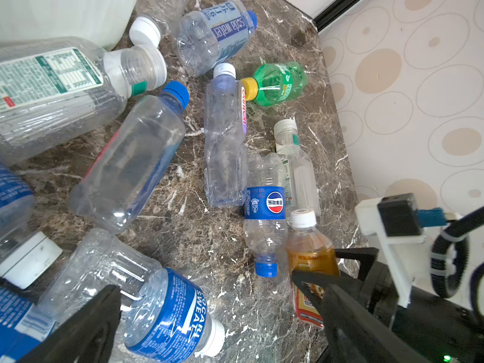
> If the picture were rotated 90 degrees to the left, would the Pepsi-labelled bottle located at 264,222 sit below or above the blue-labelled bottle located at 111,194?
Above
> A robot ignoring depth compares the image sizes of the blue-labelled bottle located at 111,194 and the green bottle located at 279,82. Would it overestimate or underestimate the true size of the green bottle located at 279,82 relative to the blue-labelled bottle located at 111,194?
Underestimate
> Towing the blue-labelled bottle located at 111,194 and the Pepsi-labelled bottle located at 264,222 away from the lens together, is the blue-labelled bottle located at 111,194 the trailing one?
Yes
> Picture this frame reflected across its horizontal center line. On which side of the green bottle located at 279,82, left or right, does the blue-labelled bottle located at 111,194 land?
Left
